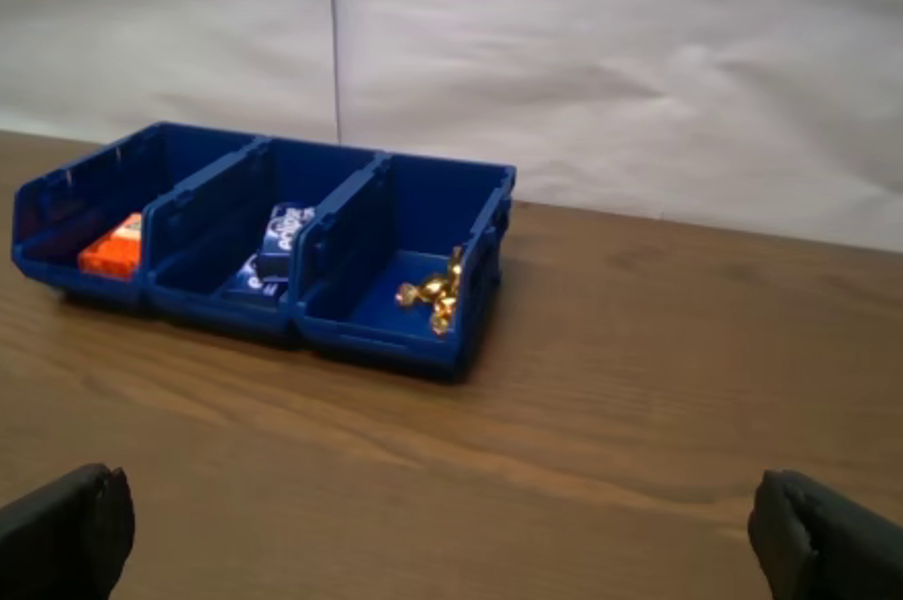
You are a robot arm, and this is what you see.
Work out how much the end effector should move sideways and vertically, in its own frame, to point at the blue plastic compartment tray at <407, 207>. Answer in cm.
3.7 centimetres left and 12.0 centimetres down
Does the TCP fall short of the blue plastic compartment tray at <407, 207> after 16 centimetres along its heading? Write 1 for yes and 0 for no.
1
